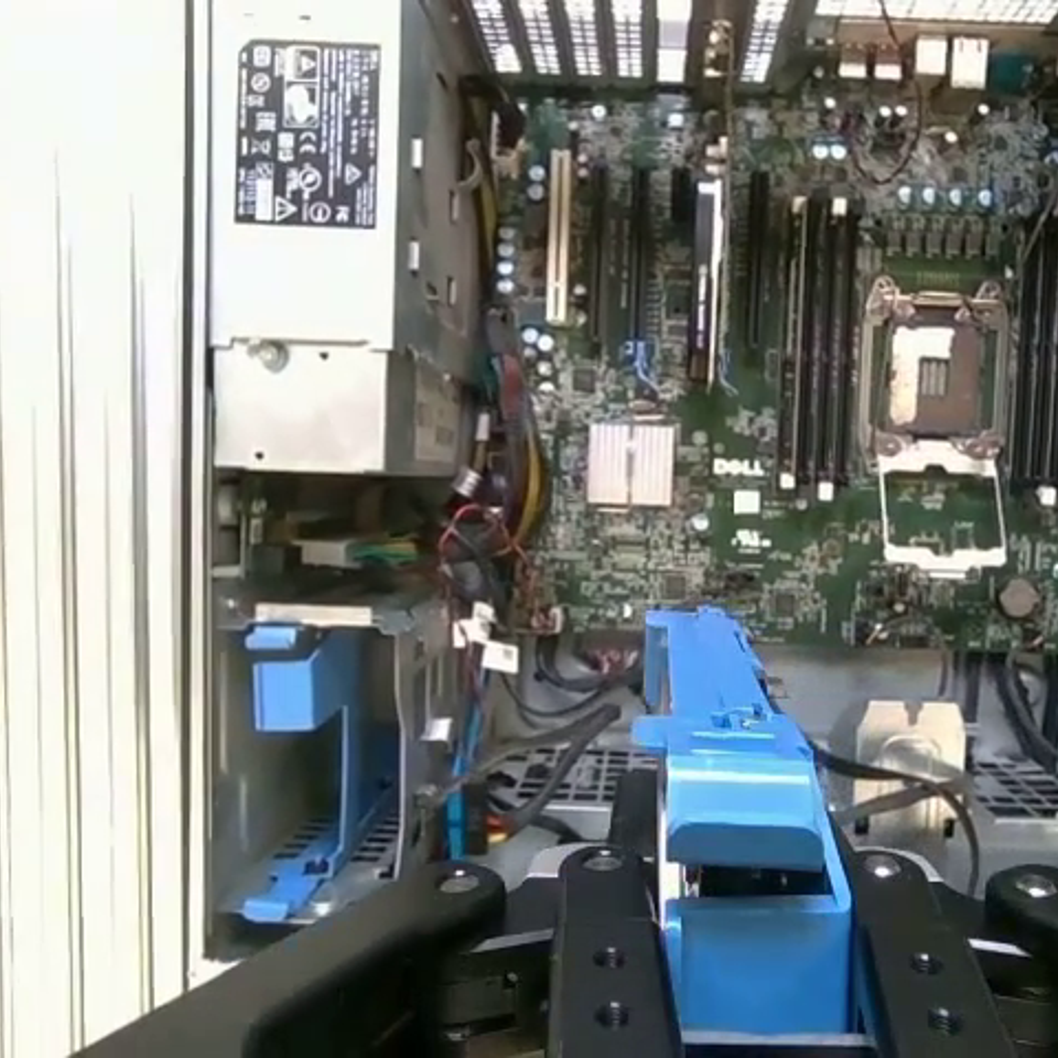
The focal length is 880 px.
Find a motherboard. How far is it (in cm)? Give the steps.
Pixel: (810, 318)
Edges: (796, 641), (805, 79)
Size in the image = sqrt((805 - 796)^2 + (641 - 79)^2) = 562 px
Actual size: about 29.5 cm
Depth = focal length * actual size / size in the image = 880 * 29.5 / 562 = 46.2 cm
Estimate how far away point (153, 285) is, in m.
0.311
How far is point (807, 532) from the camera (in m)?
0.467
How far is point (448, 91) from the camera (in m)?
0.378
